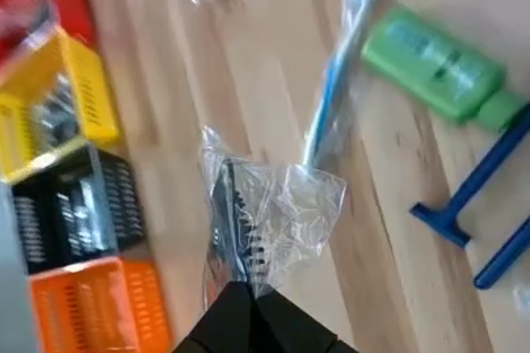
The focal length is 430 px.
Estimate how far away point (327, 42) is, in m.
0.31
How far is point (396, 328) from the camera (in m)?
0.31
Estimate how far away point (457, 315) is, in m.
0.28
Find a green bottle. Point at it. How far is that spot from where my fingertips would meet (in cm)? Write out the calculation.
Where the fingertips would meet: pixel (249, 311), depth ≈ 11.0 cm
Green bottle: pixel (445, 72), depth ≈ 25.0 cm
Ahead = object depth − fingertip depth = 25.0 − 11.0 = 14.0 cm
Right of the fingertips ≈ 13.0 cm
Down from the fingertips ≈ -11.6 cm
Straight-line distance = √(ahead² + right² + down²) = √(14.0² + 13.0² + (-11.6)²) = 22.4 cm
